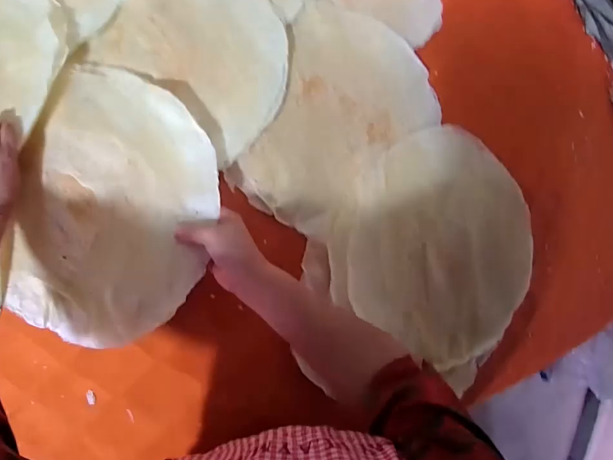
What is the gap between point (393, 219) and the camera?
58.9 cm

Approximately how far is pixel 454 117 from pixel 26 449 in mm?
895

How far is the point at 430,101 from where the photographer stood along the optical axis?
635 millimetres

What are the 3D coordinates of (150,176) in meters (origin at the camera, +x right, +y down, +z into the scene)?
(-0.196, -0.067, 0.468)

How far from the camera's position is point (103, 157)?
449 mm

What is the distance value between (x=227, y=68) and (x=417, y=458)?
0.510 meters

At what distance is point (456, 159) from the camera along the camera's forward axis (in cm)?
64.0

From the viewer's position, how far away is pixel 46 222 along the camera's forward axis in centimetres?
42.5

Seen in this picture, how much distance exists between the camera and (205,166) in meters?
0.477

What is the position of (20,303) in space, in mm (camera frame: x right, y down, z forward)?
(-372, 108, 421)

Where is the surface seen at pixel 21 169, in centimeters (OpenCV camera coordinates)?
(-35.5, -7.6, 40.0)

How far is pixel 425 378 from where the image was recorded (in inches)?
14.98

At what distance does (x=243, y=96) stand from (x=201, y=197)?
0.512ft

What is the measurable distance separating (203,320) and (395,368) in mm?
262

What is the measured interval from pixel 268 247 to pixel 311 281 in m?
0.079

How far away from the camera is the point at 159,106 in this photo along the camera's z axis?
1.519 ft

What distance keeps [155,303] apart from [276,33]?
0.415 metres

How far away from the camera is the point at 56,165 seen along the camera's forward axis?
0.428m
